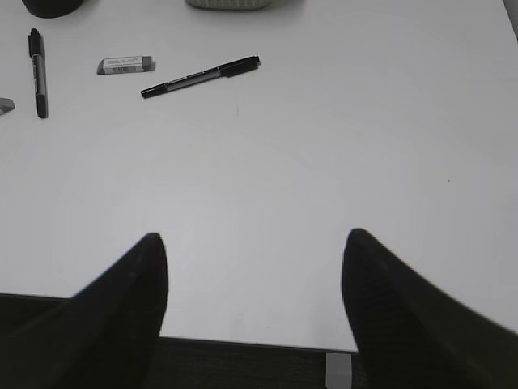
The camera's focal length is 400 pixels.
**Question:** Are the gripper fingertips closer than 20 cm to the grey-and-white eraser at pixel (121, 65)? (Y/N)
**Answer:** N

